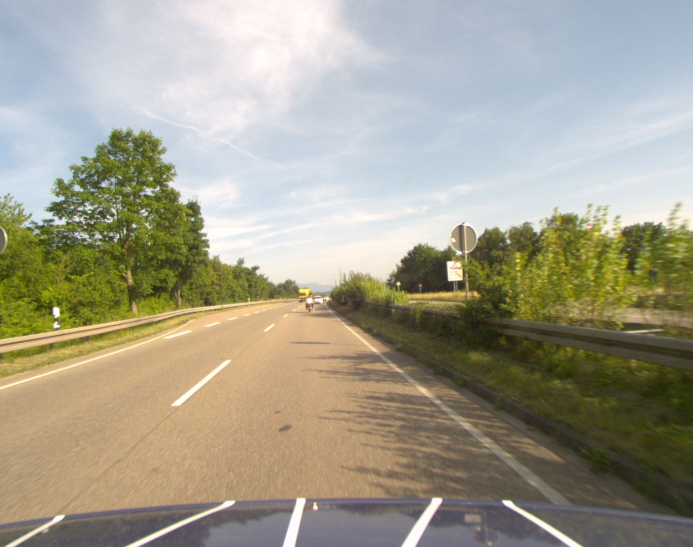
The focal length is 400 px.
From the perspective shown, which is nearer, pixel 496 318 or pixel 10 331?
pixel 496 318

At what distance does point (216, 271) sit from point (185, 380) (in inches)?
1831

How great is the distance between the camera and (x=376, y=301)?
21.5 m

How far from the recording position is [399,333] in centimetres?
1360

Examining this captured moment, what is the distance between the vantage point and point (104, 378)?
26.1 ft

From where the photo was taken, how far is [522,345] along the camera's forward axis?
23.2 feet

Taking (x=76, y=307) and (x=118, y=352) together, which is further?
(x=76, y=307)

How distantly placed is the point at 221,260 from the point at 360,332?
39293mm

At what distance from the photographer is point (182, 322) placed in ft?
77.2

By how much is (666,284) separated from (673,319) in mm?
359

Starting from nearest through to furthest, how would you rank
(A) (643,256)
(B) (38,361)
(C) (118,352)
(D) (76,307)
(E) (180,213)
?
(A) (643,256) < (B) (38,361) < (C) (118,352) < (D) (76,307) < (E) (180,213)

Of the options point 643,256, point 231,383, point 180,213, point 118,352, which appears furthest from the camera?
point 180,213

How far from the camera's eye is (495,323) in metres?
7.79

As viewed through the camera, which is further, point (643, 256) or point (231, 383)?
point (231, 383)

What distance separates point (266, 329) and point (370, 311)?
6389mm

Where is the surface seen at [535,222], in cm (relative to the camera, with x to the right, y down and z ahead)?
(3344, -891, 7824)

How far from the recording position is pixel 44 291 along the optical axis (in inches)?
633

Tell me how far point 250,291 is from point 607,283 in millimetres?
71541

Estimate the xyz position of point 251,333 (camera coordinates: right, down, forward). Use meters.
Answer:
(-4.28, 2.66, 17.20)

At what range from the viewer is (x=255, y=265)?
7485 centimetres

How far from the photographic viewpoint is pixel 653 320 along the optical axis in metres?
4.82

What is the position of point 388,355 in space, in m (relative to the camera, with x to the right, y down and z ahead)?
(1.03, 2.17, 10.58)

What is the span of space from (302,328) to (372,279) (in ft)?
34.8
